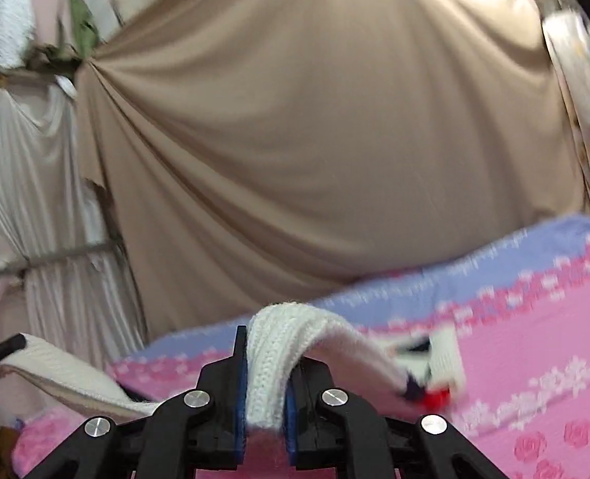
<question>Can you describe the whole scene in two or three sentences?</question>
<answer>A black gripper with silver screws reaches in from the bottom of the view and pinches a white knitted piece of fabric. Below it is a bed covered in pink and blue fabric with floral patterns. Behind the bed hangs a large beige cloth, with pale grey draped fabric and a horizontal rail on the left.</answer>
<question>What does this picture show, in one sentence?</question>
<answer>A black gripper holds up part of a white knitted fabric item over a bed with a pink and blue patterned cover.</answer>
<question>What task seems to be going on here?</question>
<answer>Picking up or handling a knitted item</answer>
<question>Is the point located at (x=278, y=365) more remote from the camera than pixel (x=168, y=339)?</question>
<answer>No</answer>
